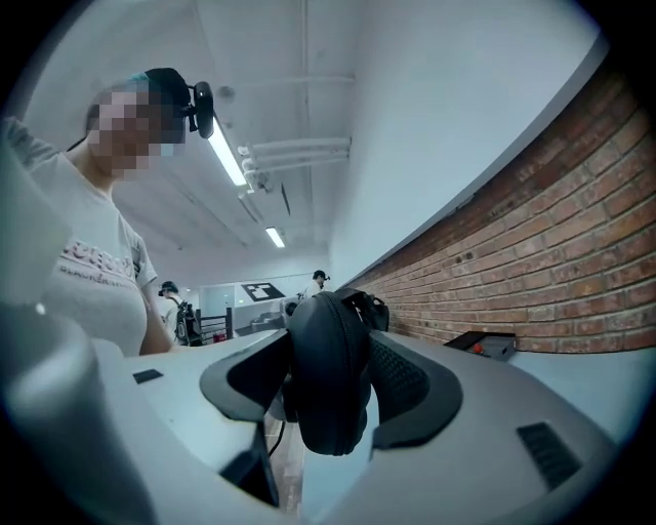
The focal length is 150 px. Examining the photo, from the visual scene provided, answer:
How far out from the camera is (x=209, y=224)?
3.26m

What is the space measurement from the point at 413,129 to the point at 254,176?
2.37 meters

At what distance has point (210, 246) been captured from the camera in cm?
411.6

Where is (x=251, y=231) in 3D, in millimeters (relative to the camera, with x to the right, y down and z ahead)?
(-2070, -760, 3926)

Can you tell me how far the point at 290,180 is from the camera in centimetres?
254.0

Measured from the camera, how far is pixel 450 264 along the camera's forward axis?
735 mm

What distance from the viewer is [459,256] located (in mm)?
666

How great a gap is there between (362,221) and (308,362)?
1848 millimetres

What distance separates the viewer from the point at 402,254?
1.23m

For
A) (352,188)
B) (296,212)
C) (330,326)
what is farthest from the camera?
(296,212)

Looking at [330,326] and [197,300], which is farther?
[197,300]

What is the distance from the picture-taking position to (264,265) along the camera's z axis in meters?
4.35

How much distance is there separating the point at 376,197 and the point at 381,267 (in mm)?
753

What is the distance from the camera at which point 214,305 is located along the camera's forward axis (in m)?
3.71

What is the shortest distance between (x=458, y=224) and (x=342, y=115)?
2046mm

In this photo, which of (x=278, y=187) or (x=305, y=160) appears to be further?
(x=278, y=187)

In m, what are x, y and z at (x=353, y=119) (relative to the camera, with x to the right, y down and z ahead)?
(0.307, -1.717, 1.512)

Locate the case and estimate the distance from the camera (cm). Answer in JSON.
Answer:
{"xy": [328, 359], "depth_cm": 9.5}
